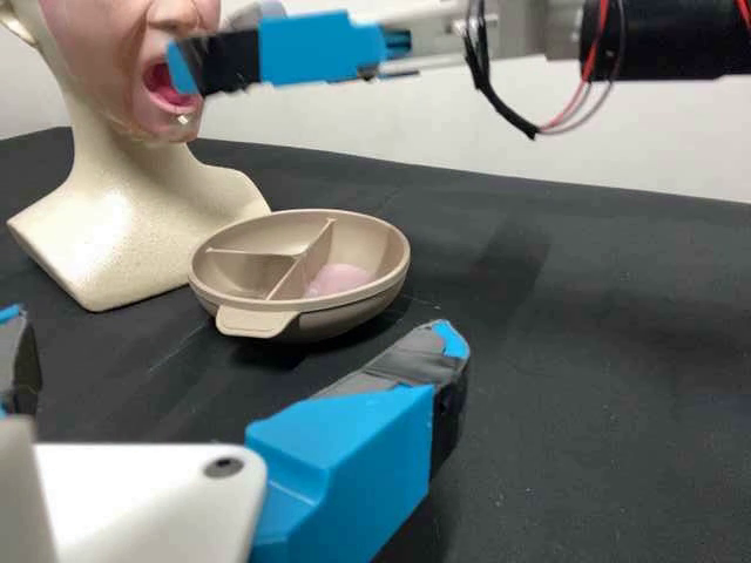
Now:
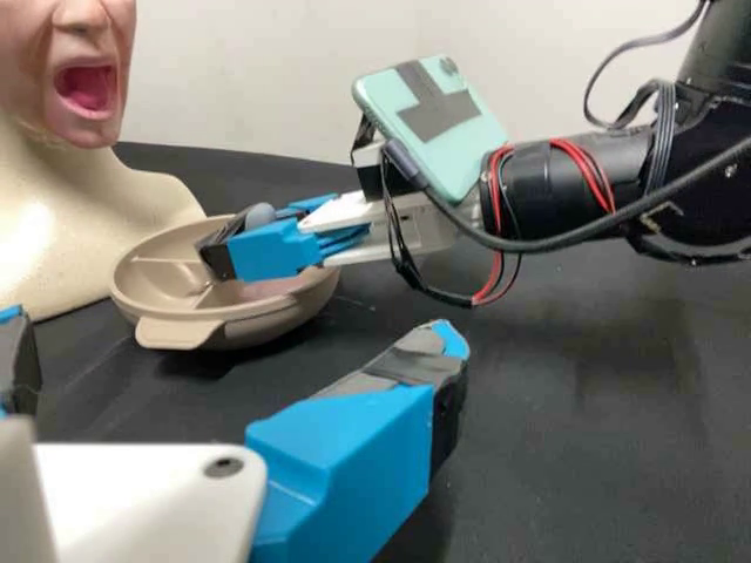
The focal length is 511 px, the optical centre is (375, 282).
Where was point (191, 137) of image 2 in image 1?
[251, 134]
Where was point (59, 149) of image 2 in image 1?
[140, 143]
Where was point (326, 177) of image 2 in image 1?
[385, 174]
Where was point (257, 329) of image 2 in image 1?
[329, 322]
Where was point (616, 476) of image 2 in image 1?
[704, 488]
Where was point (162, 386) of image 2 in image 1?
[237, 374]
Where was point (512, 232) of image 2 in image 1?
moved
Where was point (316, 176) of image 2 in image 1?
[374, 173]
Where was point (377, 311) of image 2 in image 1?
[441, 310]
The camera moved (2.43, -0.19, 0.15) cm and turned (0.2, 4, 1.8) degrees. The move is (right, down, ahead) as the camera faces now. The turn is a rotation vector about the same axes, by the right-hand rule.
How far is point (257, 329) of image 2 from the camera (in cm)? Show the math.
Same point in image 1: (329, 322)
Lens distortion: small
Without the rotation = (329, 322) rotated by (-0.2, -4, -1.8) degrees = (294, 326)
Disparity in x = 294 - 257 = 37 px
Pixels from centre = 294 - 375 = -81 px
Depth = (focal length * move right - pixels from centre * move ahead) / disparity = (511 * 2.43 - (-81) * 0.15) / 37 = (1241.73 - (-12.15)) / 37 = 1253.88 / 37 = 33.9 cm
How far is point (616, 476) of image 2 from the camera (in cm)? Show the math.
Same point in image 1: (704, 488)
Lens distortion: small
Without the rotation = (704, 488) rotated by (-0.2, -4, -1.8) degrees = (662, 472)
Disparity in x = 662 - 616 = 46 px
Pixels from centre = 662 - 375 = 287 px
Depth = (focal length * move right - pixels from centre * move ahead) / disparity = (511 * 2.43 - 287 * 0.15) / 46 = (1241.73 - 43.05) / 46 = 1198.68 / 46 = 26.1 cm
